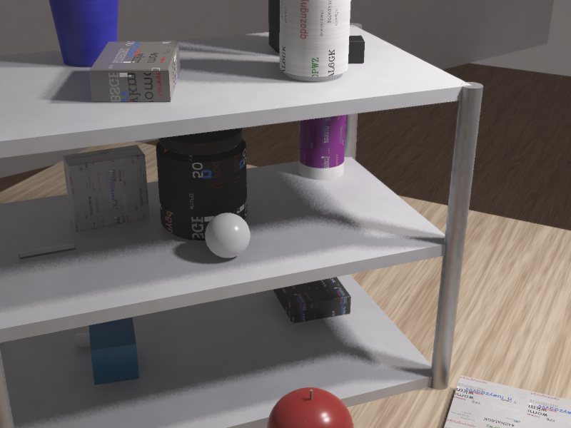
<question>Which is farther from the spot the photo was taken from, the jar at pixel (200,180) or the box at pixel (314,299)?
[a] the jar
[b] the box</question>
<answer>b</answer>
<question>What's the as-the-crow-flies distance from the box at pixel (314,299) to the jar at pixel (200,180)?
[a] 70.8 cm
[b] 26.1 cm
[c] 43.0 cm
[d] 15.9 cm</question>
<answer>b</answer>
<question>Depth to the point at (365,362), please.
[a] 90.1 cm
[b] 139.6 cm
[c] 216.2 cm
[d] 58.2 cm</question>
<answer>a</answer>
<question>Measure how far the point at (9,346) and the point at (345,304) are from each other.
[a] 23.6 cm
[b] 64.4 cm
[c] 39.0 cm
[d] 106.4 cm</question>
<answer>c</answer>
